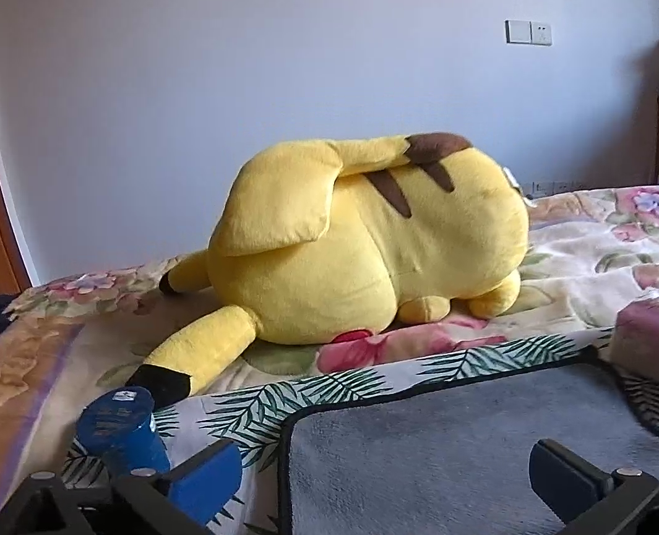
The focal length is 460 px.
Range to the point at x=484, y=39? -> 138.1 centimeters
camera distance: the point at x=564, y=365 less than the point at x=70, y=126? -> yep
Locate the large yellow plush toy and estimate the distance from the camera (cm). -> x=372, y=256, 51.6 centimeters
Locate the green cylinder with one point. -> No green cylinder in view, so I can't say.
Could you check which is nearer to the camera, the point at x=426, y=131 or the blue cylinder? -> the blue cylinder
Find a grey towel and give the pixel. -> x=447, y=454
